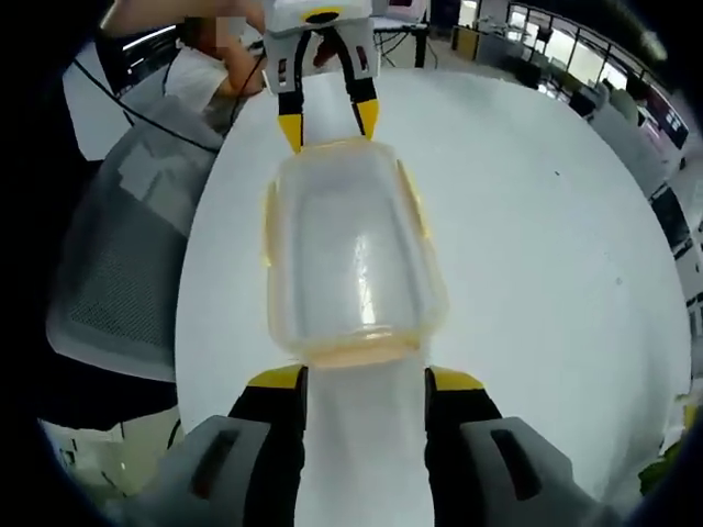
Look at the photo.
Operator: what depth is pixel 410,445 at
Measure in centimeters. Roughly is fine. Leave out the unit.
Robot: 15
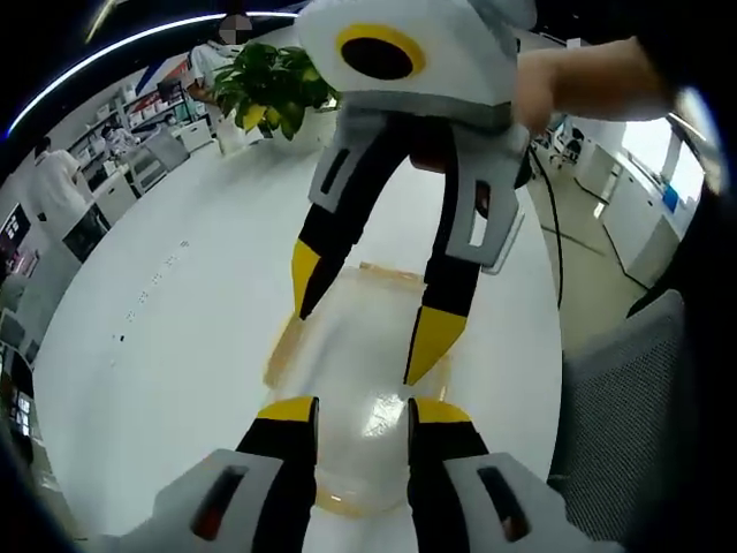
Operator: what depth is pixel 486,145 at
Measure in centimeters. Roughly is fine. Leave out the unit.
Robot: 8
